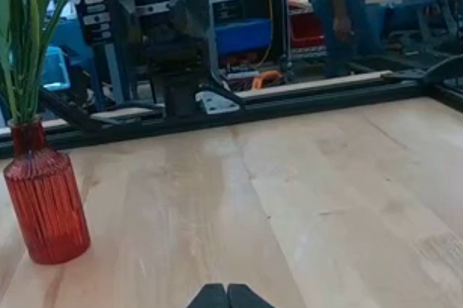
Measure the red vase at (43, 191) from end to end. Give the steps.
Real span ≈ 12.6 cm
Endpoints: (24, 123), (63, 262)
Span in the image = √((63 - 24)² + (262 - 123)²) = 144 px
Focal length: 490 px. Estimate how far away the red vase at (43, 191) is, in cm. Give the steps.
Distance = focal length × real span / span in the image = 490 × 12.6 / 144 = 42.9 cm
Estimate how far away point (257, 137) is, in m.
0.661
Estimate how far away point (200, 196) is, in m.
0.522
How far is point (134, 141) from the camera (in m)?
0.713
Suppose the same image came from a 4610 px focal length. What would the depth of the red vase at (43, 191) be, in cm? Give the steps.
Distance = focal length × real span / span in the image = 4610 × 12.6 / 144 = 403.4 cm
